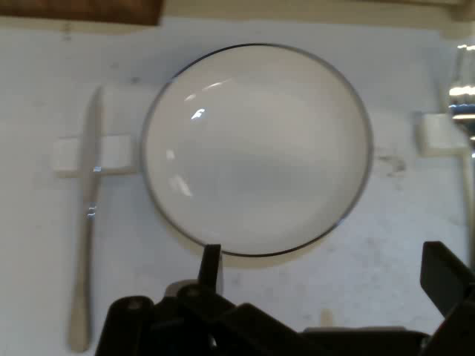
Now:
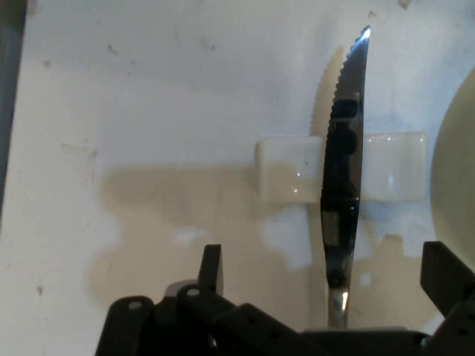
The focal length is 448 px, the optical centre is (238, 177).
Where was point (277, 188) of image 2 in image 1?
[58, 164]
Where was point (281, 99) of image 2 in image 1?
[74, 126]
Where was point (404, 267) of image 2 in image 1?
[129, 210]
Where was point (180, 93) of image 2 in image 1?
[23, 125]
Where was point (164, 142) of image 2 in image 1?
[10, 149]
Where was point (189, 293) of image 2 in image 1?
on the gripper
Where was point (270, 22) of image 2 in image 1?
[73, 91]
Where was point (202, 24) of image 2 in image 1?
[39, 93]
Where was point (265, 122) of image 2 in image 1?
[64, 137]
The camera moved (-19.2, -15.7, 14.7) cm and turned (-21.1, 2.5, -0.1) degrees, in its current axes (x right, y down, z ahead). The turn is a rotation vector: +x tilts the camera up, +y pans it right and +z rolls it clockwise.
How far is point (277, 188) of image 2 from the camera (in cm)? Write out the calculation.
Match in image 1: (58, 164)
Lens distortion: small
Corrected for the turn = (58, 164) rotated by (21.1, -2.5, 0.1) degrees = (18, -13)
Shift in x = 18 − 277 = -259 px
Pixels from centre = 18 − 238 = -220 px
Depth = (focal length × move right − pixels from centre × move ahead) ÷ shift = (448 × (-19.2) − (-220) × 14.7) ÷ (-259) = (-8601.6 − (-3234)) ÷ (-259) = -5367.6 ÷ (-259) = 20.7 cm
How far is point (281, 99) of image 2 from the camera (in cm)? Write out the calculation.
Match in image 1: (74, 126)
Lens distortion: small
Corrected for the turn = (74, 126) rotated by (21.1, -2.5, 0.1) degrees = (30, -60)
Shift in x = 30 − 281 = -251 px
Pixels from centre = 30 − 238 = -208 px
Depth = (focal length × move right − pixels from centre × move ahead) ÷ shift = (448 × (-19.2) − (-208) × 14.7) ÷ (-251) = (-8601.6 − (-3057.6)) ÷ (-251) = -5544 ÷ (-251) = 22.1 cm
